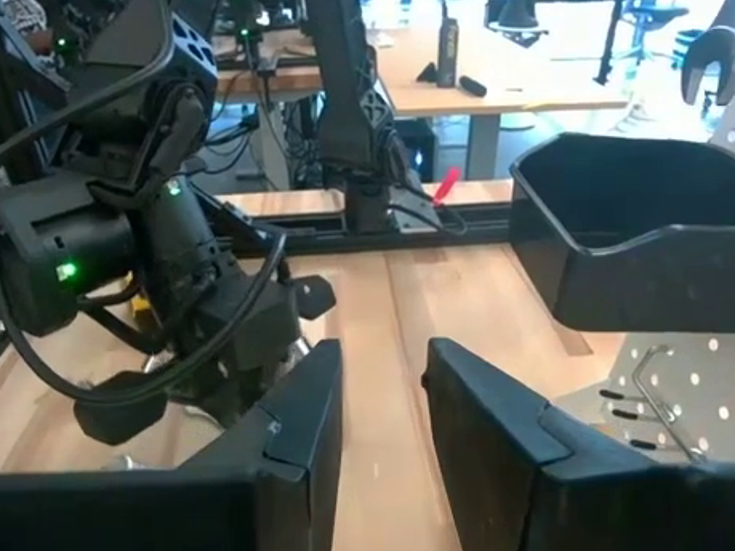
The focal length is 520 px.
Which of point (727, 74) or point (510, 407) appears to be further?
point (727, 74)

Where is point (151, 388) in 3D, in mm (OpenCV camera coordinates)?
(-116, 60, 275)

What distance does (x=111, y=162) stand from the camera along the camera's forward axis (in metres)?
0.283

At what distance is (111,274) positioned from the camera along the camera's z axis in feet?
0.916

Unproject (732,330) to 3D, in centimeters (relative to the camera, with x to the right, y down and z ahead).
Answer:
(15.5, 2.4, 22.3)

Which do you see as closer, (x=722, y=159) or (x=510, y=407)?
(x=510, y=407)

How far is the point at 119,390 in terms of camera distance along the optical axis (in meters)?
0.281

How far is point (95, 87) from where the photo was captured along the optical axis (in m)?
0.278

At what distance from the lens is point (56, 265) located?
0.822ft

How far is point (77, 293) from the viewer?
263mm

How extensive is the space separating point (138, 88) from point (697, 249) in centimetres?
26.9

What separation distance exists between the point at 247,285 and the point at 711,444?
0.265m

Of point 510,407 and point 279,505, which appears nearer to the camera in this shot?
point 279,505

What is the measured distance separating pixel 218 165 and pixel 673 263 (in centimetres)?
233.3

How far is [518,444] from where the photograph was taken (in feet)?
0.213

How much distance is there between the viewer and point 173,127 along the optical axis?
0.912 ft

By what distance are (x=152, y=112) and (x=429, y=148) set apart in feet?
5.935

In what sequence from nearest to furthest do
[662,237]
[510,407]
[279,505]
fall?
[279,505], [510,407], [662,237]

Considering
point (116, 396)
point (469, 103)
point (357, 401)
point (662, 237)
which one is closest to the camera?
point (662, 237)

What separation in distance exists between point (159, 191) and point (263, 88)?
5.114 ft

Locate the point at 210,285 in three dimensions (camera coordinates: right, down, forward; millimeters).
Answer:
(-93, 6, 307)

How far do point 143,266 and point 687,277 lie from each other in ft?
0.887

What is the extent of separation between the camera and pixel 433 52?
2.223 metres
